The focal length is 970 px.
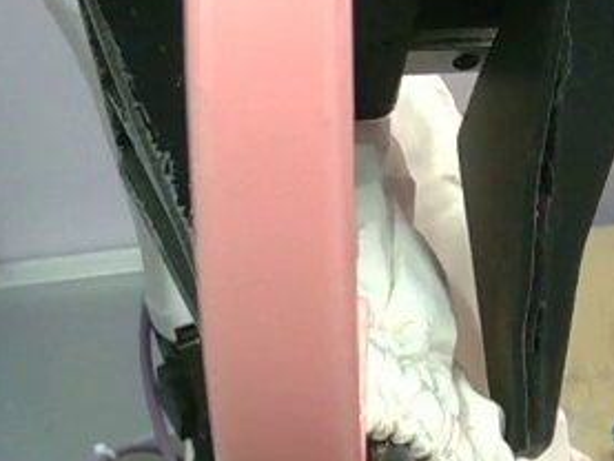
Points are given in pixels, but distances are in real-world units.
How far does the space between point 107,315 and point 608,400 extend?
1.323 feet

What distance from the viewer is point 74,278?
0.85 m

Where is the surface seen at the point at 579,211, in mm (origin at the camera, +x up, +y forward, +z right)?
(3, 161, 46)

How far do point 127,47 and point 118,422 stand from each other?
57.5 centimetres

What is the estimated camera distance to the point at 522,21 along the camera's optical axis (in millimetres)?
164

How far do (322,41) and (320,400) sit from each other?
0.02m

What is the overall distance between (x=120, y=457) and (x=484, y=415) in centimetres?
52.3

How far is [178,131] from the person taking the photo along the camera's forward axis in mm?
155

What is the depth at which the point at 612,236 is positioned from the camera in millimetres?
821

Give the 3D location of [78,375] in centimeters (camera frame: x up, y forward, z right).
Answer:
(-11.2, 73.8, -17.5)

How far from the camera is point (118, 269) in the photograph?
855 mm

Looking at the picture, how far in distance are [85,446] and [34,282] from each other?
0.23m

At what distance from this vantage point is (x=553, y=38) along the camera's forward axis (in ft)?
0.50

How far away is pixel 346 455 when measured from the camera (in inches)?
2.35

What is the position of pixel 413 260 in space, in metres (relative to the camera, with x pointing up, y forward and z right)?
(-0.006, 0.180, 0.020)

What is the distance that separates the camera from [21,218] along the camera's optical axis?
0.86m

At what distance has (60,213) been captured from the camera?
2.816 feet

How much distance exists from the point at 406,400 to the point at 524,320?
26 mm
